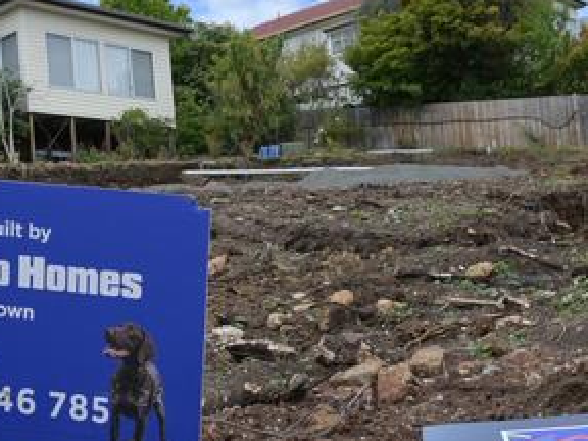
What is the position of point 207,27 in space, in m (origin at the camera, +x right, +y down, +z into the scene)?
(-3.42, -7.61, 37.08)

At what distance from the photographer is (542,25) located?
28.9 metres

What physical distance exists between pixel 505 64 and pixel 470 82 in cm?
117

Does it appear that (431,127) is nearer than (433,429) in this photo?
No

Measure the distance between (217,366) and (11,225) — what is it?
80.9 inches

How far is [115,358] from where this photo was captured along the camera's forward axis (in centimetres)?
195

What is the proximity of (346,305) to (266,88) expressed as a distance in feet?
67.7

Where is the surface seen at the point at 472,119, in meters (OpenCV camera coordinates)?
(5.03, -2.85, 26.46)

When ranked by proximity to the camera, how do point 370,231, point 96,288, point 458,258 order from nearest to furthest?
1. point 96,288
2. point 458,258
3. point 370,231

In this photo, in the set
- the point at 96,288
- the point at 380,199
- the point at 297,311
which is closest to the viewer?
the point at 96,288

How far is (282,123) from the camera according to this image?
2608 centimetres

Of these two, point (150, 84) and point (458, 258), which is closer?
point (458, 258)

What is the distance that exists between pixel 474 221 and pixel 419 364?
14.2 ft

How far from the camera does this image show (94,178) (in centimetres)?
1786

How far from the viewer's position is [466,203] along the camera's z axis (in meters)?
9.29

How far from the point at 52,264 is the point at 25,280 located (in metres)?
0.07

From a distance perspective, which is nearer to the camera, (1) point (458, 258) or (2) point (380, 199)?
(1) point (458, 258)

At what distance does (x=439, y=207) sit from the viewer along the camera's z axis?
9069 mm

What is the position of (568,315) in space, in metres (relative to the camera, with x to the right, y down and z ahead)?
(1.19, 0.41, 4.10)

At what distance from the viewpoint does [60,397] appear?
200 centimetres

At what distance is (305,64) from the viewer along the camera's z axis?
29223 millimetres

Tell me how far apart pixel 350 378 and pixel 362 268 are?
8.32 ft

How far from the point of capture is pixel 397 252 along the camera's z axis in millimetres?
6692
